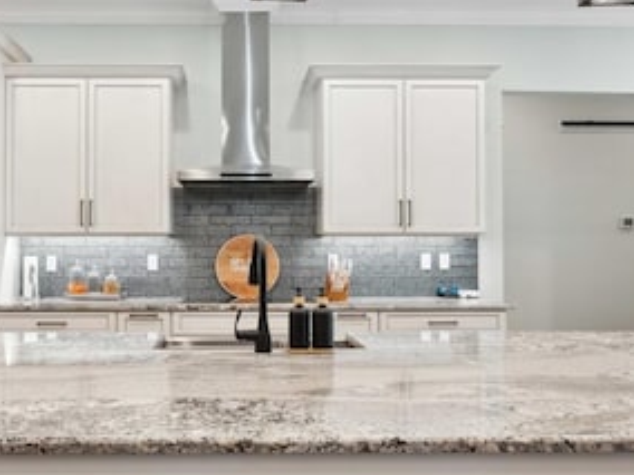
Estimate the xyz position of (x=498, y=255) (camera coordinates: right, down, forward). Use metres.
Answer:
(1.19, 0.12, 5.24)

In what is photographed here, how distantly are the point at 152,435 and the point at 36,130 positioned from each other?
3754 mm

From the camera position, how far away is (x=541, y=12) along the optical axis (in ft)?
17.6

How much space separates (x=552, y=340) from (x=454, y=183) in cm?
235

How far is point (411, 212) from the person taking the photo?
15.8 feet

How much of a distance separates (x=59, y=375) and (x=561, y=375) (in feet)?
3.88

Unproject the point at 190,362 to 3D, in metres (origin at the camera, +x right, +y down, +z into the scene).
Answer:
(-0.33, 0.33, 1.98)

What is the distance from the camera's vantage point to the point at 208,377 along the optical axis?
1.75 meters

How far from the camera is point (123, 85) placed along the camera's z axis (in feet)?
15.1

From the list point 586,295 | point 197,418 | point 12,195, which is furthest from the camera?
point 586,295

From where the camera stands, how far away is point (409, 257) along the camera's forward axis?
17.1 feet

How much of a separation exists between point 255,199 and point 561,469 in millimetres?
3955

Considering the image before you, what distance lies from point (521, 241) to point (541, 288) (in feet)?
1.47

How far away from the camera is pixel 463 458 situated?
129 centimetres

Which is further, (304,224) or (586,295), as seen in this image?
(586,295)

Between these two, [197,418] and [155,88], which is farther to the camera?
[155,88]

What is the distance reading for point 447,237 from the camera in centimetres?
525

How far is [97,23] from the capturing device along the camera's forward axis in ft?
16.5

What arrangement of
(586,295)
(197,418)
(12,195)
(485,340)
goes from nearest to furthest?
(197,418) → (485,340) → (12,195) → (586,295)

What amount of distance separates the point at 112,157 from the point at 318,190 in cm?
136

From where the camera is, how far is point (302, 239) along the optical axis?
515 cm

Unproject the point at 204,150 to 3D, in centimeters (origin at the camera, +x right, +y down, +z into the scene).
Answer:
(-78, -60, 517)

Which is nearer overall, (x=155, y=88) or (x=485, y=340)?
(x=485, y=340)
